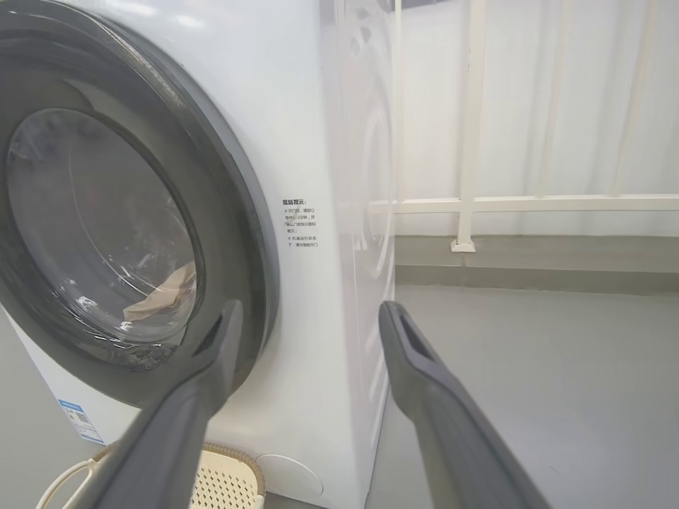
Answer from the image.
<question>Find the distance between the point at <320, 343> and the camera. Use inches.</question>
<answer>Looks like 14.5 inches.</answer>
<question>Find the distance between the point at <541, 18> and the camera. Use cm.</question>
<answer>The depth is 105.0 centimeters.</answer>
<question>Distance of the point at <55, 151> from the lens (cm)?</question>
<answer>38.9 centimeters from the camera.</answer>
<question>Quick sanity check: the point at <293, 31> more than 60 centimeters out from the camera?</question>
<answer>No</answer>
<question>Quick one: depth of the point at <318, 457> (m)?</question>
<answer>That's 0.450 meters.</answer>
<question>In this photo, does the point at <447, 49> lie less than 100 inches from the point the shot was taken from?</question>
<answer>Yes</answer>
